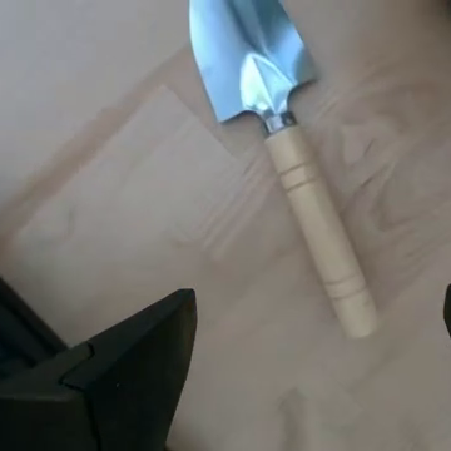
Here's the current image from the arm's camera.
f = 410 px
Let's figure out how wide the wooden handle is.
1.6 cm
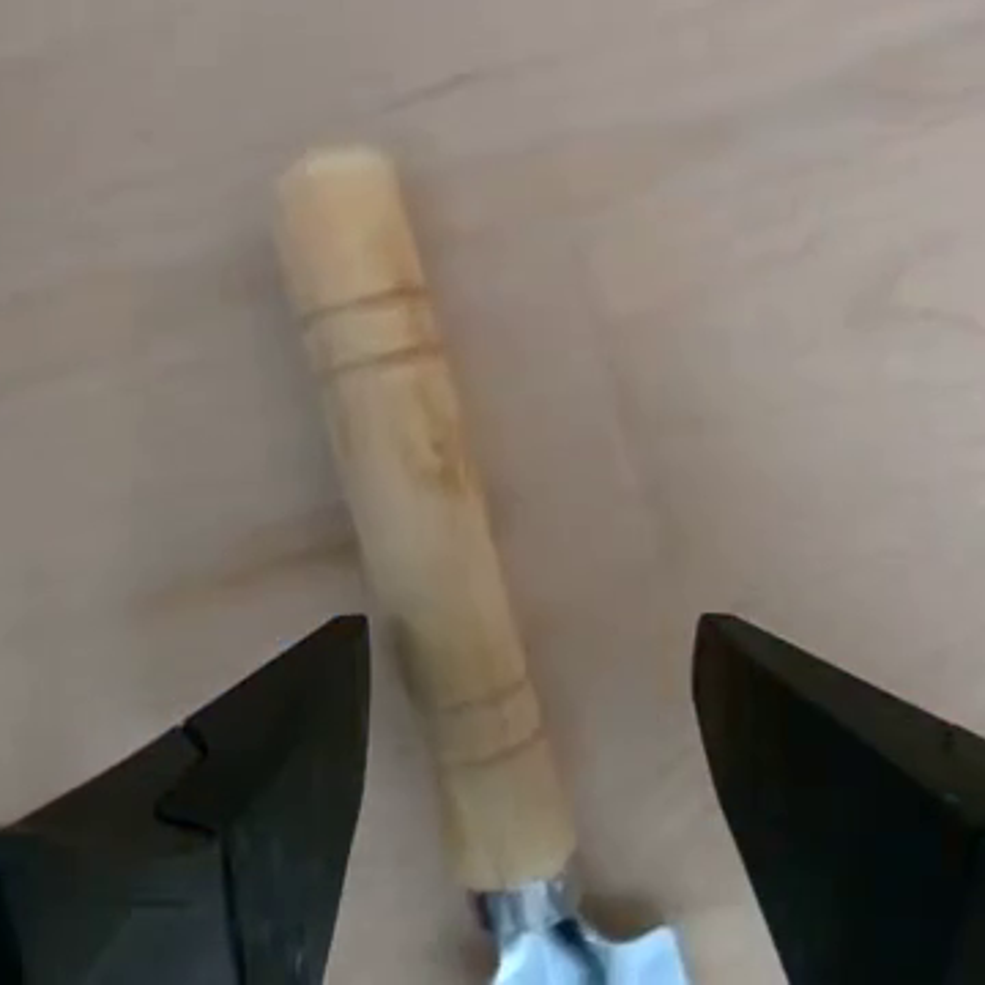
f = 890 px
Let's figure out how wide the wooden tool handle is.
1.7 cm
